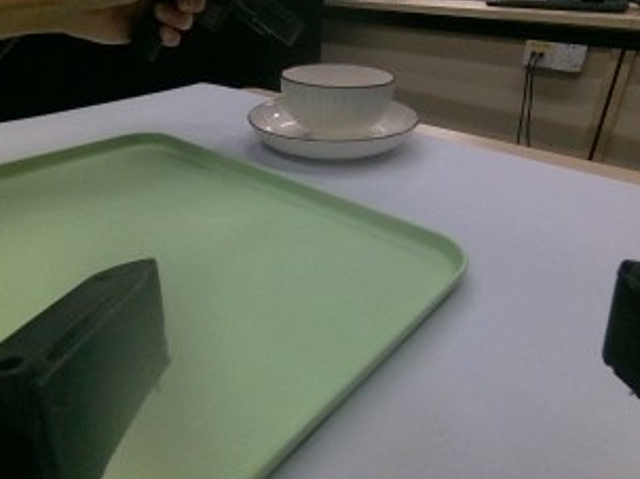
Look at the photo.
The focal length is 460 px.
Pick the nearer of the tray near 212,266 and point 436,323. point 436,323
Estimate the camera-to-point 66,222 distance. 34.0 cm
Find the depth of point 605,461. 17.5 cm
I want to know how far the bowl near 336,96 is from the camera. 42.3 cm
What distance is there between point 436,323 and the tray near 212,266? 14.0 cm
